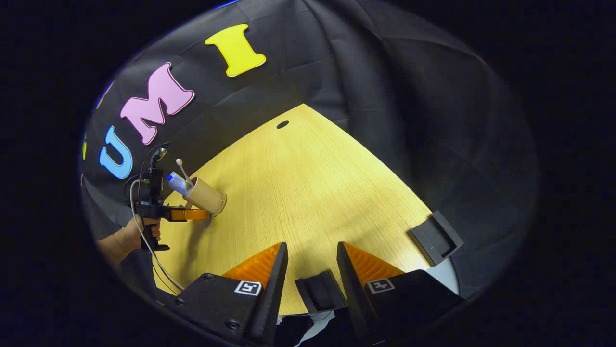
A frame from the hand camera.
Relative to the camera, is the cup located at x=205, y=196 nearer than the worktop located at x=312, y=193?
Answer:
no
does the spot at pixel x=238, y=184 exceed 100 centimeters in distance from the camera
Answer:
no
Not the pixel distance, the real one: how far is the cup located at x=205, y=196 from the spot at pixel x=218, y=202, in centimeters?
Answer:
roughly 4.3 centimeters
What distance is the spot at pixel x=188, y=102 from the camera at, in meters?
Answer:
roughly 0.406 meters
